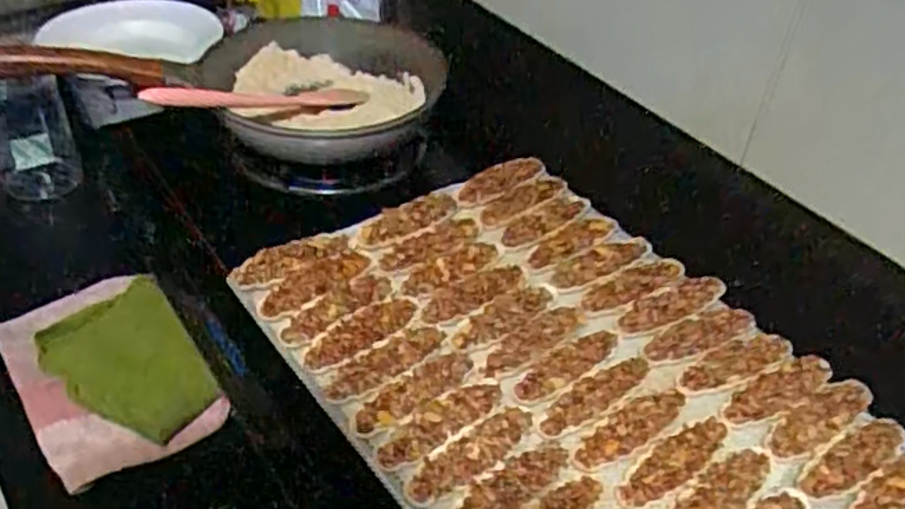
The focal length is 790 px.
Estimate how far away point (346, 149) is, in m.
0.78
